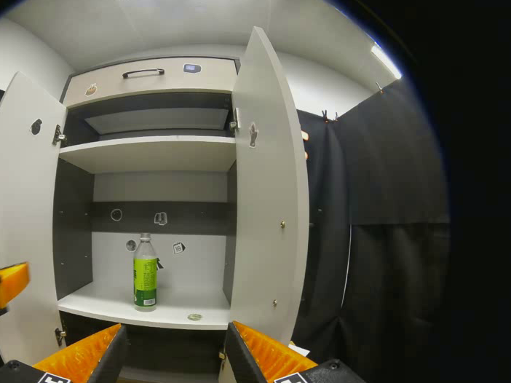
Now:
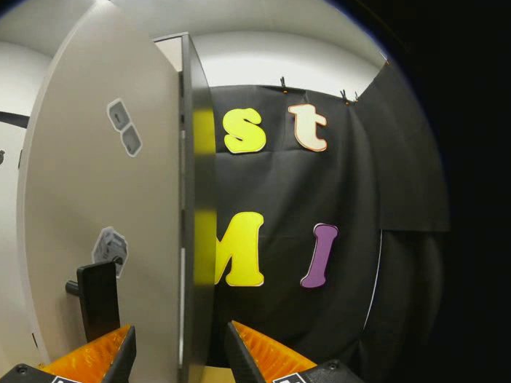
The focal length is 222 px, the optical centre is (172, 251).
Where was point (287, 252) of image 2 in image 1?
hidden
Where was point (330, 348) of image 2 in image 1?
[317, 324]
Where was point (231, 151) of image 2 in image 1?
hidden
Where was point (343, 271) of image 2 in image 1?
[320, 258]
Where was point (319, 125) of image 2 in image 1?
[303, 139]
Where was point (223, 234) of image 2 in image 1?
hidden
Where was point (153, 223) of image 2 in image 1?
[256, 198]
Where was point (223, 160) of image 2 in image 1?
hidden
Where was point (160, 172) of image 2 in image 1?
[253, 165]
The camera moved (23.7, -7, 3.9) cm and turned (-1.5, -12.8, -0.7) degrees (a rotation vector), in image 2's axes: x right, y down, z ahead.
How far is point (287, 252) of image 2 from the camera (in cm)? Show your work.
Same point in image 1: hidden, so can't triangulate
Depth by eye ≈ 80.3 cm
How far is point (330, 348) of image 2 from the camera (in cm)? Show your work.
Same point in image 1: (317, 324)
Lens distortion: too large to triangulate
Depth by eye ≈ 77.6 cm
